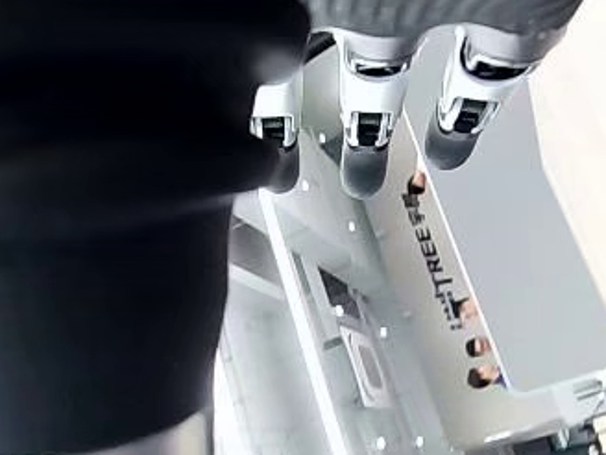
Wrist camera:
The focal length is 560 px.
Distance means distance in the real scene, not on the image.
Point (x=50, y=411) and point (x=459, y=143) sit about 0.137m from each other.
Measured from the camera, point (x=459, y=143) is 0.166m away.
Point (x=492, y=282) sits 1.179m from the camera.
